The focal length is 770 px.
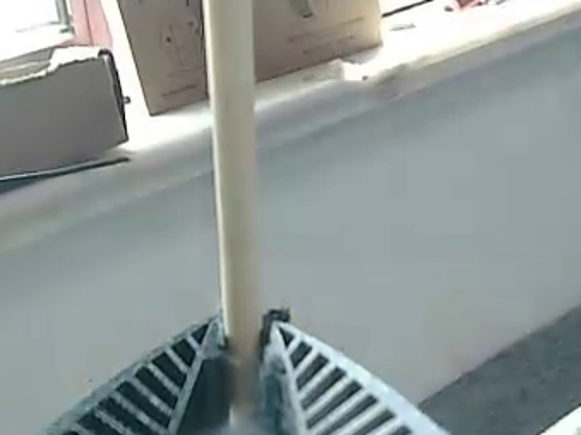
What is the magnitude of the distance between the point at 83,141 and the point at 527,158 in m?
0.369

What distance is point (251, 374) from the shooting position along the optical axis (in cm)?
13.3

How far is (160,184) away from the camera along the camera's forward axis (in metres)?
0.434

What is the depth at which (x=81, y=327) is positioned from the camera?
1.482 ft

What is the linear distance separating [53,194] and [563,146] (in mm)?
425

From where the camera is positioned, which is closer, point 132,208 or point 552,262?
point 132,208

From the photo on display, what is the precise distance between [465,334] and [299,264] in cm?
17.7

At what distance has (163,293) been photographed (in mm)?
476

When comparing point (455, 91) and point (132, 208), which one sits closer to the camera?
point (132, 208)

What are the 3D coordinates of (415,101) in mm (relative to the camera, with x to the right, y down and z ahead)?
(88, -82, 552)

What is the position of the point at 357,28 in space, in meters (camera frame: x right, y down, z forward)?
(0.046, -0.131, 0.539)

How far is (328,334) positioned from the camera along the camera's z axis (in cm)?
55.2

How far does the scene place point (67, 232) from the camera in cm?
43.4

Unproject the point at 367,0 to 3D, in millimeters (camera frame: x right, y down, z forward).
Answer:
(53, -150, 537)

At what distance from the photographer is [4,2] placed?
28.50 inches

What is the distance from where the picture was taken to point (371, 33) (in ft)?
1.787

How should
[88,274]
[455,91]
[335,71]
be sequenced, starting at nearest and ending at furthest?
[88,274], [335,71], [455,91]

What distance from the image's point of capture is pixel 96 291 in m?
0.453

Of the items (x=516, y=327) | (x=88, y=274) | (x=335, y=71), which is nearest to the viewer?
(x=88, y=274)

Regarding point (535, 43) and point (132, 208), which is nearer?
point (132, 208)

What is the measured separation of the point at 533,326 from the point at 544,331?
0.013 m

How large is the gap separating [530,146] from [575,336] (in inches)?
6.53
